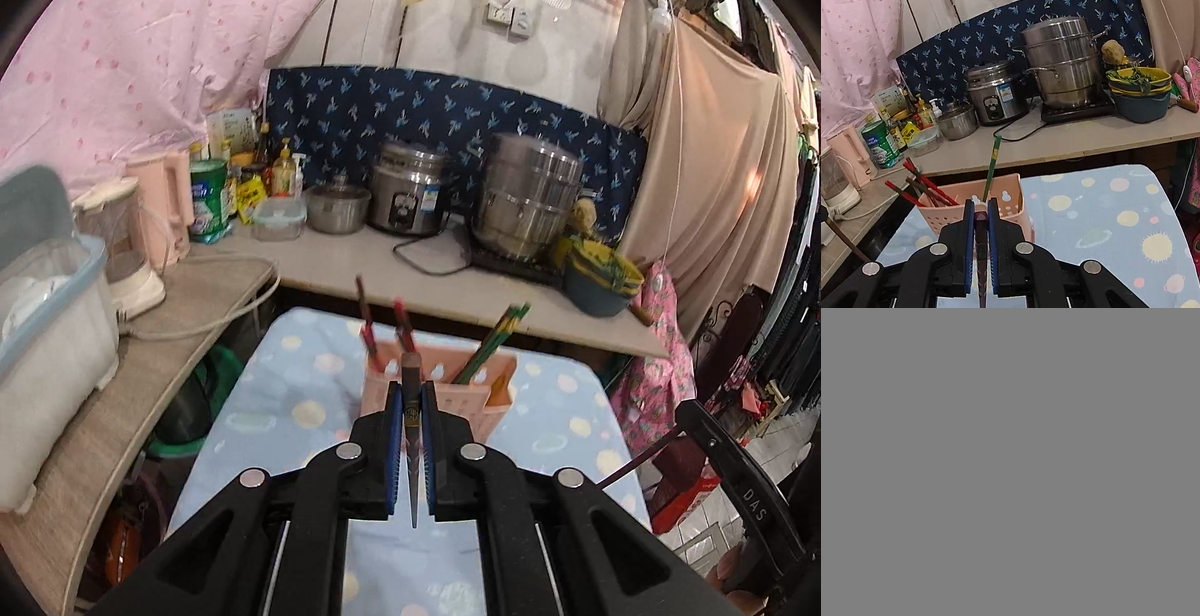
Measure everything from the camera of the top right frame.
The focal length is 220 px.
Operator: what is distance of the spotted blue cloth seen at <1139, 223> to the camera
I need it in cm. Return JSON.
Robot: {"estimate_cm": 36.1}
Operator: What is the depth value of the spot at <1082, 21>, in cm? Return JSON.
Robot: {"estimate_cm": 62.8}
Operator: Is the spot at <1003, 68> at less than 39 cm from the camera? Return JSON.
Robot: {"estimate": false}
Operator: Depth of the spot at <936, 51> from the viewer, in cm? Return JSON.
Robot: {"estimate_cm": 109.7}
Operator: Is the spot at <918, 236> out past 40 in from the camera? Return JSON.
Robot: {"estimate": false}
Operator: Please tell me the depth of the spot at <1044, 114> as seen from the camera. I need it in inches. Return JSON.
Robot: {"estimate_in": 31.5}
